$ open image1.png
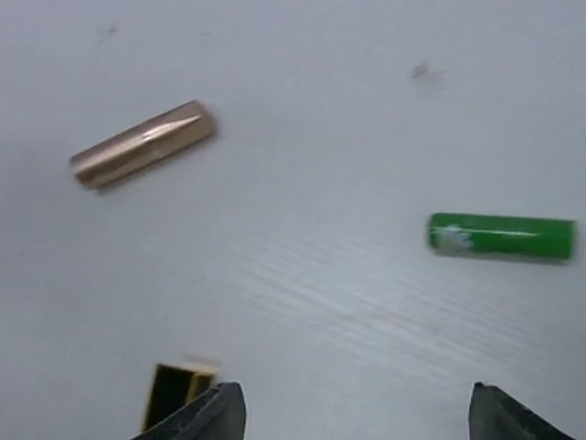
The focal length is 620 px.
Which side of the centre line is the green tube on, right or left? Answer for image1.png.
Right.
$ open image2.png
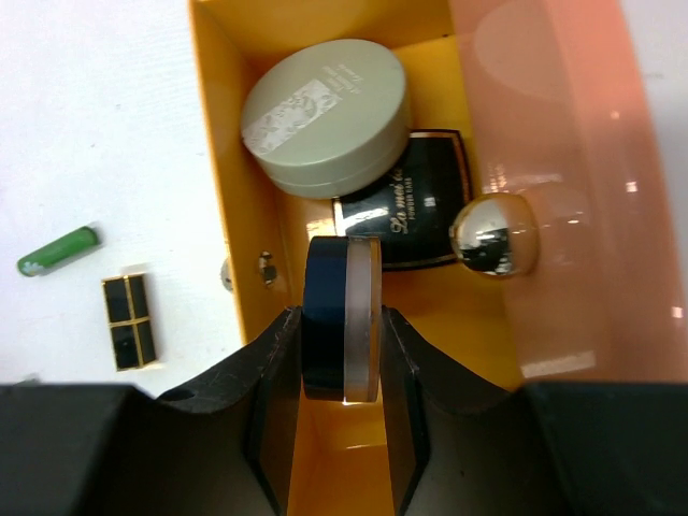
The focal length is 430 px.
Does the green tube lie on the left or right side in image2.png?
Left.
